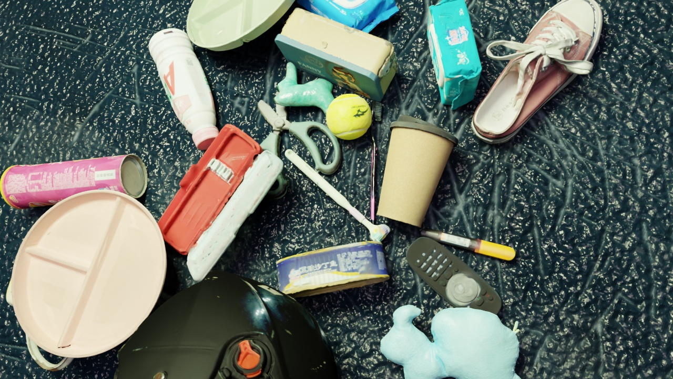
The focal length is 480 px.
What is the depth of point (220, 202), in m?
0.66
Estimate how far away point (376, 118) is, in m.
0.69
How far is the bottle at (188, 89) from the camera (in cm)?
75.8
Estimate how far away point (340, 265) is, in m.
0.61
